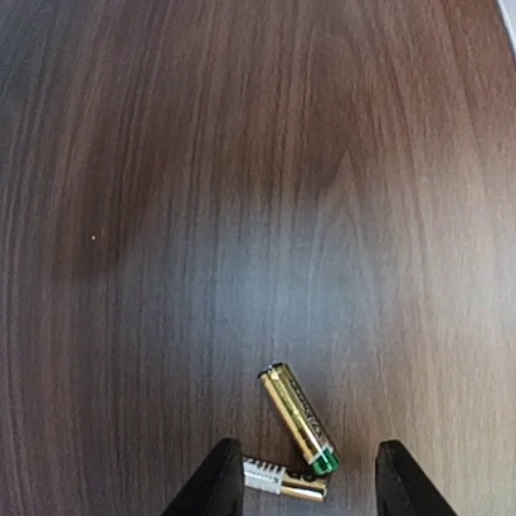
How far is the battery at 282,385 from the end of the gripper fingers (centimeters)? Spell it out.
Five centimetres

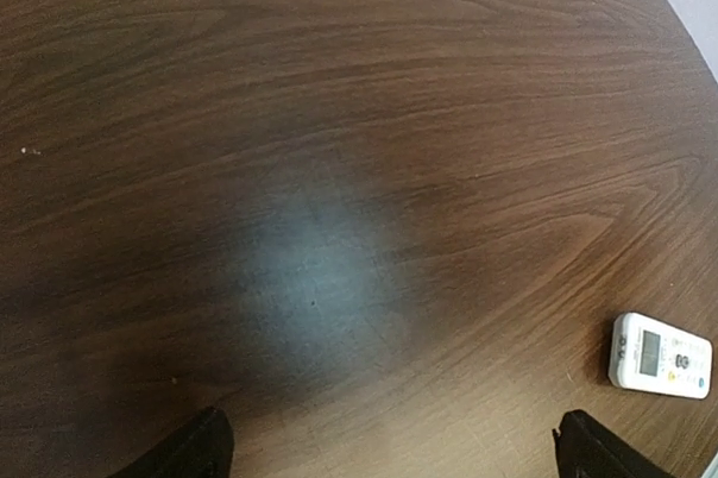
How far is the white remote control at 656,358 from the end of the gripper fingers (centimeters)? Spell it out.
Twenty-two centimetres

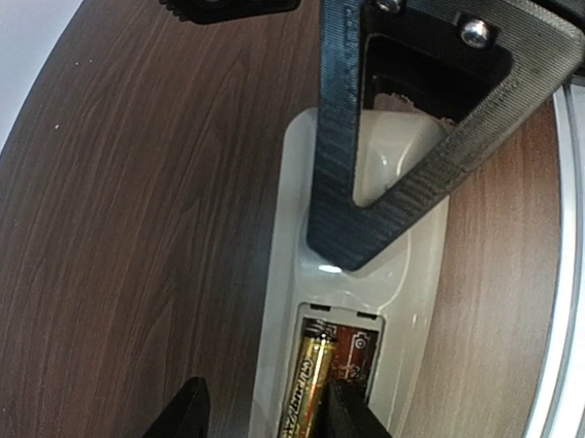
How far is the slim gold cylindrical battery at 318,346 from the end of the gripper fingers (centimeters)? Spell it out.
Two centimetres

